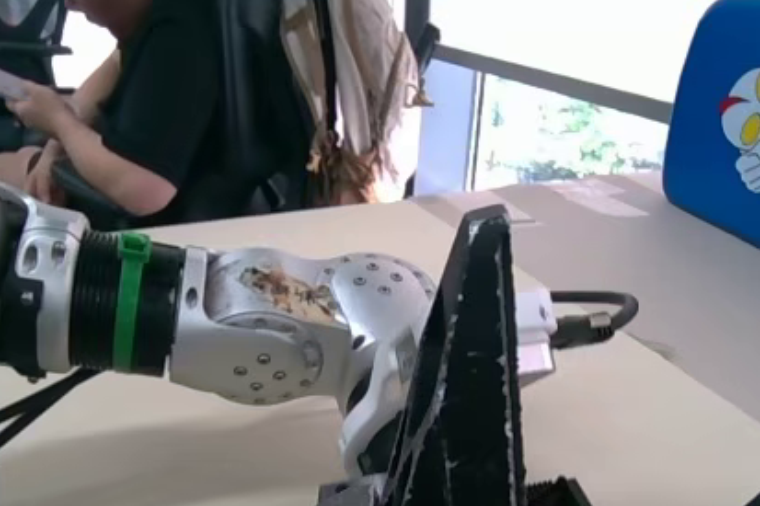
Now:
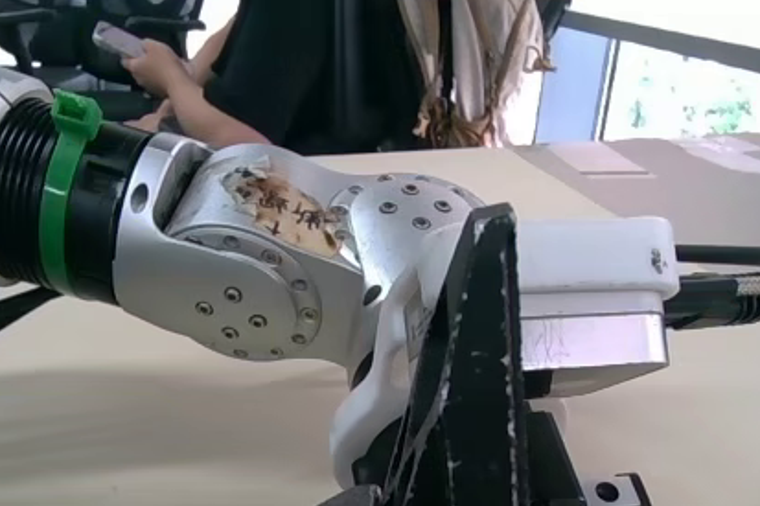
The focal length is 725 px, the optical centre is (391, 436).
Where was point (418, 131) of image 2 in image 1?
[311, 166]
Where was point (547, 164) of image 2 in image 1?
[448, 215]
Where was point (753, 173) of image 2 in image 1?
[620, 217]
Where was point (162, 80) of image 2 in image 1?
[53, 125]
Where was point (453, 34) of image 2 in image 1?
[337, 74]
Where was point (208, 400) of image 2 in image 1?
[217, 463]
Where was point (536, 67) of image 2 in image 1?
[415, 102]
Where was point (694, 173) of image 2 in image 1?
[573, 218]
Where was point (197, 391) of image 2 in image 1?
[205, 455]
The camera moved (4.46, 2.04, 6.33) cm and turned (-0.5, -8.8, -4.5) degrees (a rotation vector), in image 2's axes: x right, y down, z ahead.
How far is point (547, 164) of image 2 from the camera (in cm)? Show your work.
Same point in image 1: (448, 215)
Lens distortion: small
Without the rotation = (448, 215) rotated by (0.5, 8.8, 4.5) degrees = (581, 212)
Shift in y = 212 - 164 = 48 px
Pixels from centre = 212 - 436 = -224 px
Depth = (focal length × move down - pixels from centre × move ahead) / shift = (725 × 2.04 - (-224) × 6.33) / 48 = (1479 - (-1417.92)) / 48 = 2896.92 / 48 = 60.4 cm
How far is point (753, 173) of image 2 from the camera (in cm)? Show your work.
Same point in image 1: (620, 217)
Lens distortion: small
Without the rotation = (620, 217) rotated by (0.5, 8.8, 4.5) degrees = (769, 220)
Shift in y = 220 - 173 = 47 px
Pixels from centre = 220 - 436 = -216 px
Depth = (focal length × move down - pixels from centre × move ahead) / shift = (725 × 2.04 - (-216) × 6.33) / 47 = (1479 - (-1367.28)) / 47 = 2846.28 / 47 = 60.6 cm
